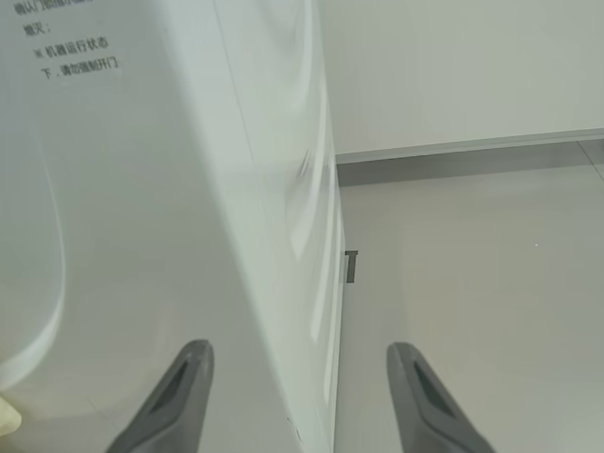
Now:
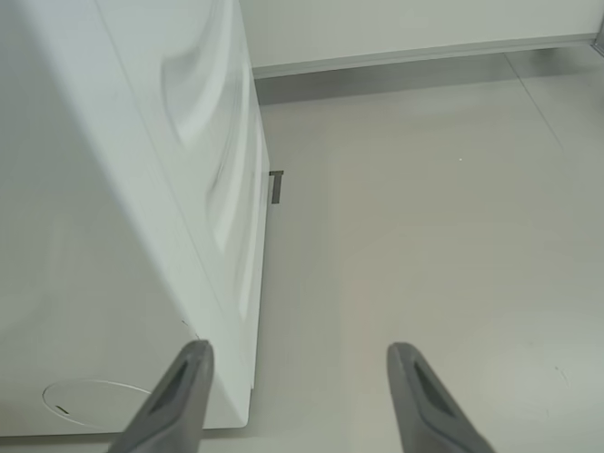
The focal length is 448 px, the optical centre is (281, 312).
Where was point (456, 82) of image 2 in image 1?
[527, 166]
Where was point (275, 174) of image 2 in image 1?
[350, 254]
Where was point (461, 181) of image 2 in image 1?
[538, 267]
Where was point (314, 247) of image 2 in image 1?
[390, 328]
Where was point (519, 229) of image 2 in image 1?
[602, 320]
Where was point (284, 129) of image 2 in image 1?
[361, 210]
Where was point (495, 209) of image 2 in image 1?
[575, 298]
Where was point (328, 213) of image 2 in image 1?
[402, 294]
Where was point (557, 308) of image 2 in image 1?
out of view
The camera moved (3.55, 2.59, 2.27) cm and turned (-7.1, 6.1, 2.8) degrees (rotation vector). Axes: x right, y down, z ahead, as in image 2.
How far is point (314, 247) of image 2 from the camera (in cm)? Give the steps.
Match in image 1: (390, 328)
Lens distortion: small
Without the rotation = (390, 328) rotated by (7.1, -6.1, -2.8) degrees = (340, 268)
Parallax in x = 340 − 314 = 26 px
Pixels from centre = 340 − 281 = 59 px
Depth = (focal length × move right − pixels from centre × move ahead) ÷ parallax = (448 × 3.55 − 59 × 2.27) ÷ 26 = (1590.4 − 133.93) ÷ 26 = 1456.47 ÷ 26 = 56.0 cm
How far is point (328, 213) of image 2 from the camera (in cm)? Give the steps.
Match in image 1: (402, 294)
Lens distortion: small
Without the rotation = (402, 294) rotated by (7.1, -6.1, -2.8) degrees = (351, 234)
Parallax in x = 351 − 328 = 23 px
Pixels from centre = 351 − 281 = 70 px
Depth = (focal length × move right − pixels from centre × move ahead) ÷ parallax = (448 × 3.55 − 70 × 2.27) ÷ 23 = (1590.4 − 158.9) ÷ 23 = 1431.5 ÷ 23 = 62.2 cm
